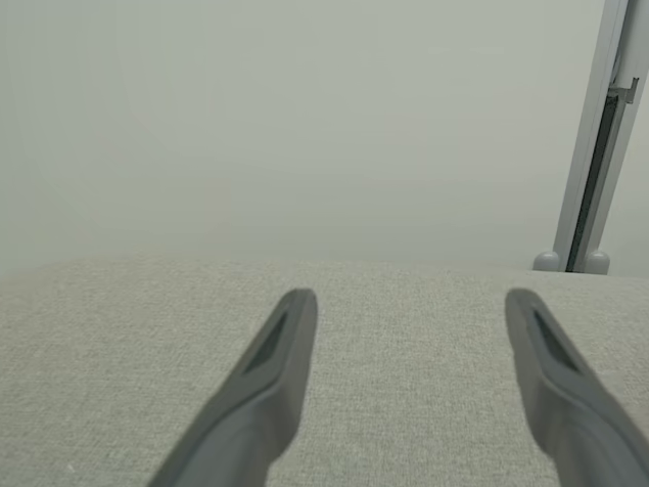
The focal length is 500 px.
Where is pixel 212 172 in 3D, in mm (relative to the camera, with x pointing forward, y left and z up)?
(790, 162, 104)

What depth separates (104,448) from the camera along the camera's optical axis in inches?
10.34

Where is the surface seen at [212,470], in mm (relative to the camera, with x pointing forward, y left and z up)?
(67, 14, -29)

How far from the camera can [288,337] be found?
0.089m

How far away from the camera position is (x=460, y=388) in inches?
11.05

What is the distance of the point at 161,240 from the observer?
2.781 ft

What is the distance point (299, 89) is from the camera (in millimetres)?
714

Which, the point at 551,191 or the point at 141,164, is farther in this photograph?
the point at 141,164

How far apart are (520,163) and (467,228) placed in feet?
0.419

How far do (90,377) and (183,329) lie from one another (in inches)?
2.48

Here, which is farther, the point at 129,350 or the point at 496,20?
the point at 496,20

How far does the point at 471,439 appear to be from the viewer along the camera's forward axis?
245 millimetres

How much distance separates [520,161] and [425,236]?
0.604ft

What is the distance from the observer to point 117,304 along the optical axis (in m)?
0.407

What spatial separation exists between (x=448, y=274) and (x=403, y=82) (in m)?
0.354

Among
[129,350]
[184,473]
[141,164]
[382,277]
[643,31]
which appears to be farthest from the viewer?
[141,164]

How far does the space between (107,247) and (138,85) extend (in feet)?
0.870

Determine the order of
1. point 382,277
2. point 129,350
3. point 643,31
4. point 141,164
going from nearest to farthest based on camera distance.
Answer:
1. point 129,350
2. point 382,277
3. point 643,31
4. point 141,164

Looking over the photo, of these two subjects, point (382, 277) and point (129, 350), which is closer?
point (129, 350)

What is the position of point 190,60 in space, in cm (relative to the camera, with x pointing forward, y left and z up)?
(72.6, 17.6, 24.5)

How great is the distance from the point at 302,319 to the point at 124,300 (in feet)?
1.153

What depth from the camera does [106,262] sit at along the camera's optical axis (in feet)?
1.632

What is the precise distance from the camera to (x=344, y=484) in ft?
0.752
